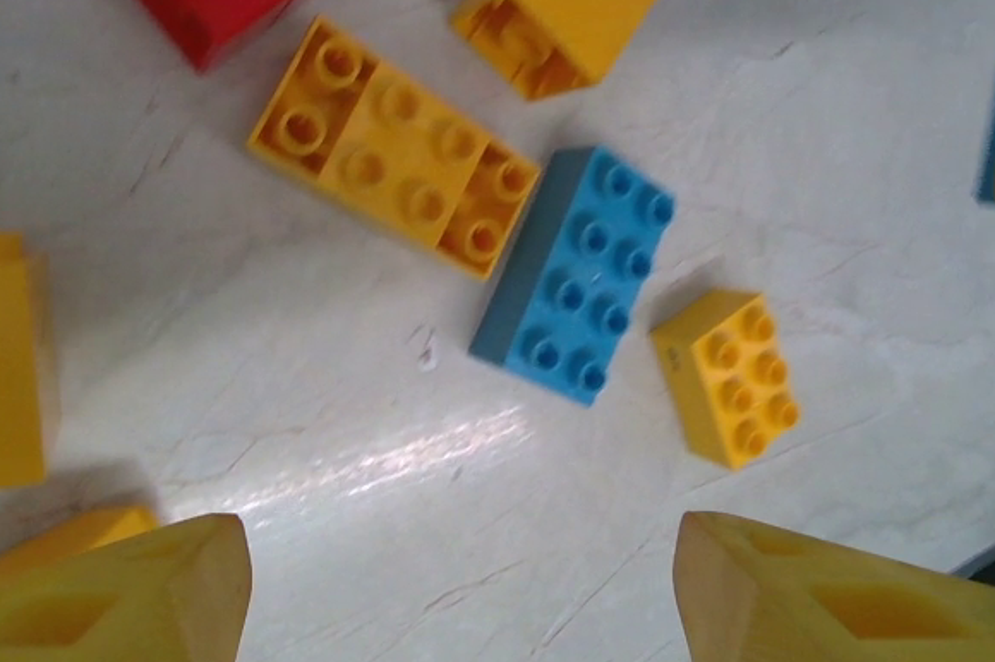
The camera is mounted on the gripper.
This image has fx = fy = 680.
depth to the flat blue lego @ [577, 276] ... 0.175 metres.
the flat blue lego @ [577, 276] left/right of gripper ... Right.
